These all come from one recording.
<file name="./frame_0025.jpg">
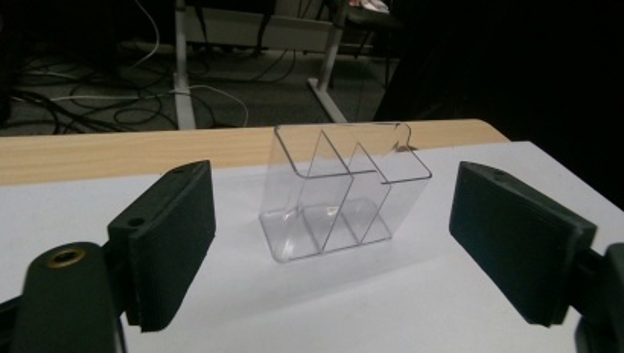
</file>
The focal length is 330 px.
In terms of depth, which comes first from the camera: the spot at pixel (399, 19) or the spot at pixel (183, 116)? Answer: The spot at pixel (183, 116) is nearer the lens.
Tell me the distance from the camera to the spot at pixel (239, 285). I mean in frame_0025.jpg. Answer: 0.26 m.
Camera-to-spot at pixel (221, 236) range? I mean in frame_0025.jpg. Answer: Maybe 0.29 m.
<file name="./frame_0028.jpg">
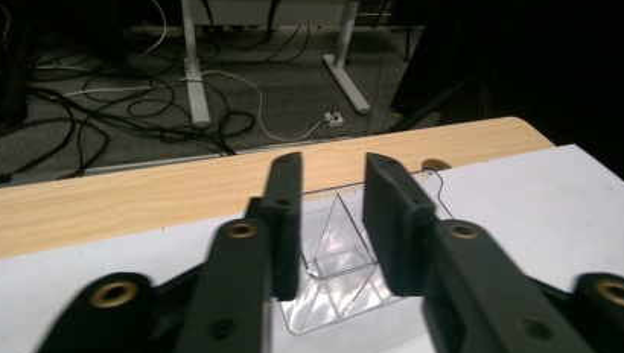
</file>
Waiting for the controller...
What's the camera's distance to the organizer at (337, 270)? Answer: The organizer at (337, 270) sits about 0.30 m away.
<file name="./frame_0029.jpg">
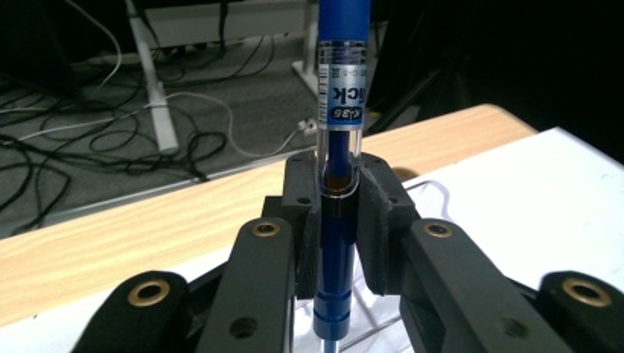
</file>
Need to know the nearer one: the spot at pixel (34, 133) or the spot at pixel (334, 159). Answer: It looks like the spot at pixel (334, 159) is nearer.
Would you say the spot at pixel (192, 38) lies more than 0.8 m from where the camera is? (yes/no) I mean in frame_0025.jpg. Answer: yes
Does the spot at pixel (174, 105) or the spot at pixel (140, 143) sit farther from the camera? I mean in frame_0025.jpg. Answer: The spot at pixel (174, 105) is the farther one.
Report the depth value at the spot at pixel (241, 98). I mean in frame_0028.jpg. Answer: The depth is 1.51 m.
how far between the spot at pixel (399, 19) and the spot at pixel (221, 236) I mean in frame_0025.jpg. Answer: ~1.99 m
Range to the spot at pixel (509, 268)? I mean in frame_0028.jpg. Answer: Its depth is about 0.06 m.
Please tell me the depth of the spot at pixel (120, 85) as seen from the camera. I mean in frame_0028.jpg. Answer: Approximately 1.45 m.
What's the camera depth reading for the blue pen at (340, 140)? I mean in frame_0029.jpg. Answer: Around 0.10 m.
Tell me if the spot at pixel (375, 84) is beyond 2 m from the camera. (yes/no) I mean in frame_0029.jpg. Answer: no
